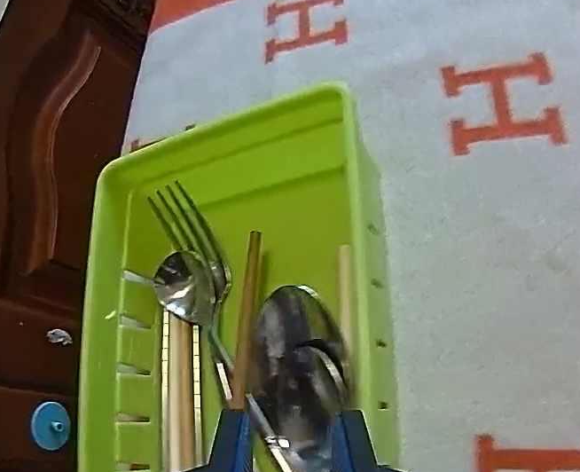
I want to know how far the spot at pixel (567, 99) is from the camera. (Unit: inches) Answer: 7.5 in
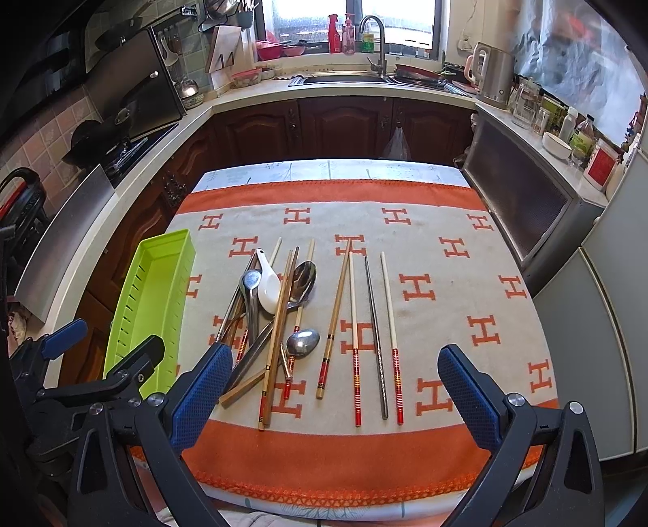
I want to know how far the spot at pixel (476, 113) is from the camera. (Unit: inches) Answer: 29.8 in
